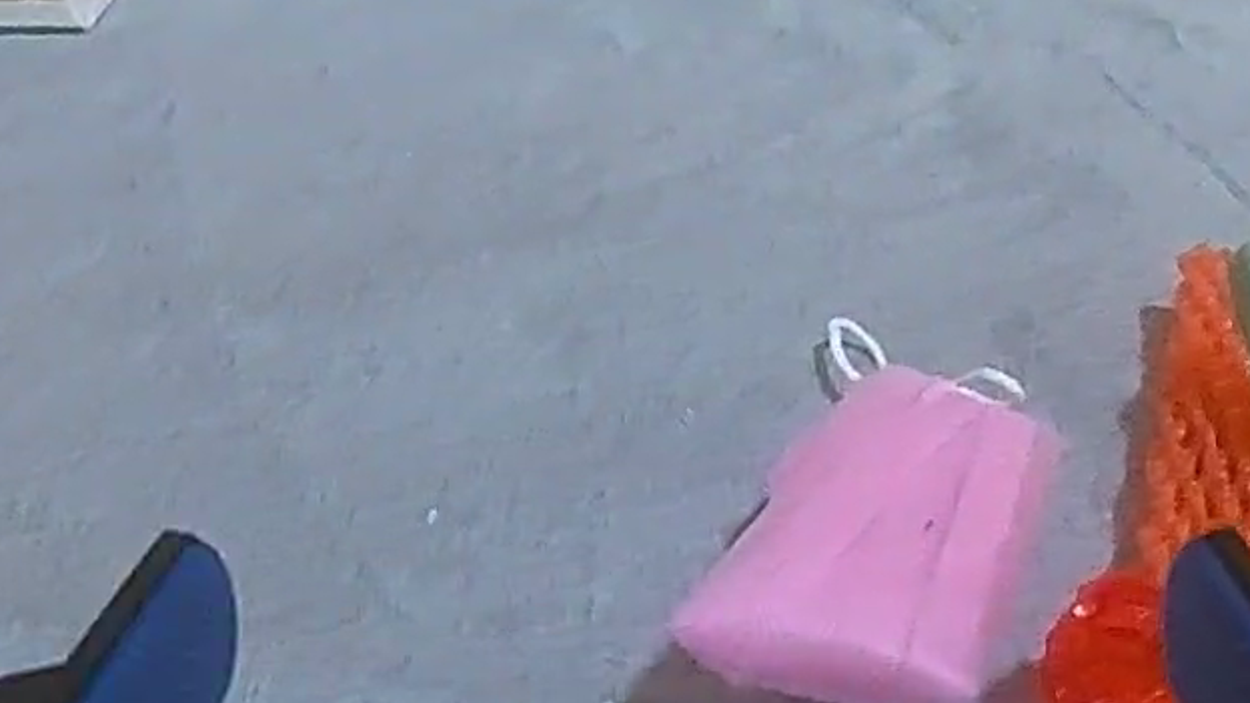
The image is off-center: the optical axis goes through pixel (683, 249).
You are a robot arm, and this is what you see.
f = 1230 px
What translation vector, in inches, points from the camera to the pink face mask? Axes: x right, y down, z forward.
(1.1, 2.2, 7.4)
